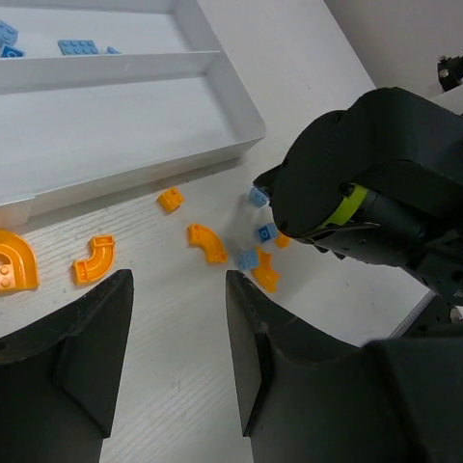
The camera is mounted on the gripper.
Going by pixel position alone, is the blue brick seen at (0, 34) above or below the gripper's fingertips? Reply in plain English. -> In the image, the blue brick seen at (0, 34) is above the gripper's fingertips.
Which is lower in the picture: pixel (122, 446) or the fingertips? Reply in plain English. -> In the picture, pixel (122, 446) appears lower than the fingertips.
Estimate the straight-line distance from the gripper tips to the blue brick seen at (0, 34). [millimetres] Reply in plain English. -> Close to 260 millimeters.
